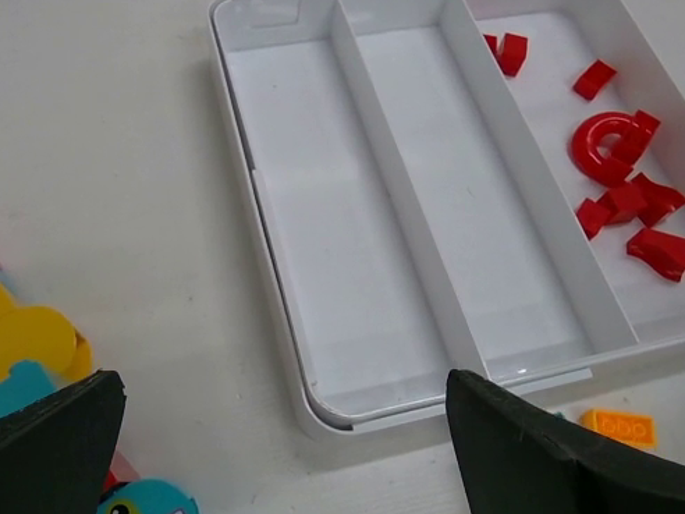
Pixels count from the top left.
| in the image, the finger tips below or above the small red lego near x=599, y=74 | Below |
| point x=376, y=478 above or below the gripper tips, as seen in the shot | Below |
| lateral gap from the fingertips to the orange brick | Right 17.5 centimetres |
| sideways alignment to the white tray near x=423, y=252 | Right 7.2 centimetres |
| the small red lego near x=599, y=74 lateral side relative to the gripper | Right |
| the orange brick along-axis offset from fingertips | 4.8 centimetres |
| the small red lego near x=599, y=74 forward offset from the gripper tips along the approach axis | 27.0 centimetres |
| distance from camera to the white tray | 29.2 centimetres |
